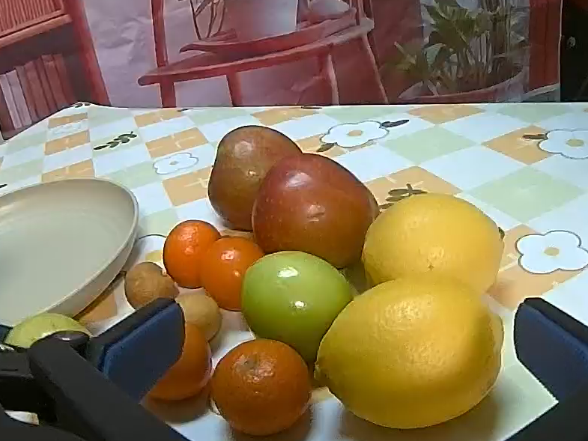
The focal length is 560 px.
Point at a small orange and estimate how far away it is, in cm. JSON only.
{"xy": [184, 248], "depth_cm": 28.4}
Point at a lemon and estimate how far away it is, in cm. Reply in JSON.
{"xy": [413, 350], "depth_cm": 17.1}
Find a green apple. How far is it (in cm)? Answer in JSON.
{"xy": [293, 295], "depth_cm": 22.1}
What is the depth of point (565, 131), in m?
0.414
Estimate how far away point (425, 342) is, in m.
0.171
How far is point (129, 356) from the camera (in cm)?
10.2
